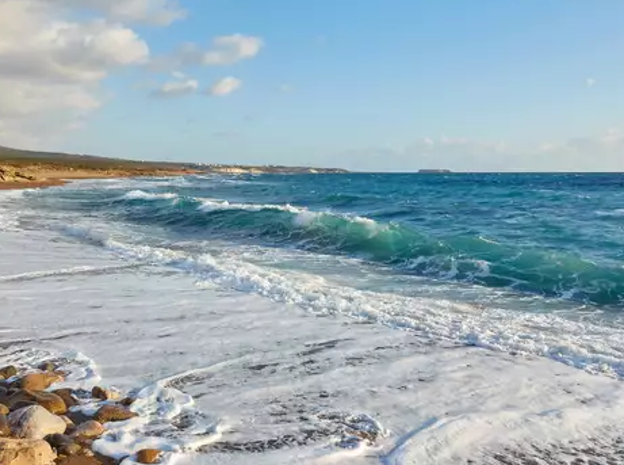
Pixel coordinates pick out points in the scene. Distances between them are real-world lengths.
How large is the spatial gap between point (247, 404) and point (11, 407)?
6.21 ft

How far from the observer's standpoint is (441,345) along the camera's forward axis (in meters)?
6.95

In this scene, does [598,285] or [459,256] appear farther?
[459,256]

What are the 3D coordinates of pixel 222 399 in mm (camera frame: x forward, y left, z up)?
(5087, 793, -1476)

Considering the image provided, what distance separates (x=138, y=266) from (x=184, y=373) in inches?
254

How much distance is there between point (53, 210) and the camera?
24.9m

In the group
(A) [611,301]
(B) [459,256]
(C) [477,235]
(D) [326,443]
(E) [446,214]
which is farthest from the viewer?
(E) [446,214]

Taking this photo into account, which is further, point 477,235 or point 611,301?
point 477,235

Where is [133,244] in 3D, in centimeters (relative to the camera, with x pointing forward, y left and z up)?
(1501, 468, -33)

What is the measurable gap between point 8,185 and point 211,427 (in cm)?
4464

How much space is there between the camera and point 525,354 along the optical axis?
6.70 m

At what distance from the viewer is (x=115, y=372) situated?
567cm

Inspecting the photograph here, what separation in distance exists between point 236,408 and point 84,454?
1340 millimetres

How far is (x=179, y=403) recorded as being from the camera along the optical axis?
4.94 m

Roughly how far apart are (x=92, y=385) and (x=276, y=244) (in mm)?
11337

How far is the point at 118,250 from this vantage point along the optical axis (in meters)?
13.8

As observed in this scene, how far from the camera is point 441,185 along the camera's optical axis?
60.3m

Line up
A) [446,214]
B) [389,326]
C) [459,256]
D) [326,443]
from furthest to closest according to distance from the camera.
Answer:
1. [446,214]
2. [459,256]
3. [389,326]
4. [326,443]

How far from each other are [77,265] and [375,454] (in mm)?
8940

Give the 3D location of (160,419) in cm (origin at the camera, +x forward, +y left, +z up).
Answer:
(462, 123, -151)

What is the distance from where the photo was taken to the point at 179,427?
4.49m

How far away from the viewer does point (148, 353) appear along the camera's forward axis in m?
6.28

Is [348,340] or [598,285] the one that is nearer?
[348,340]
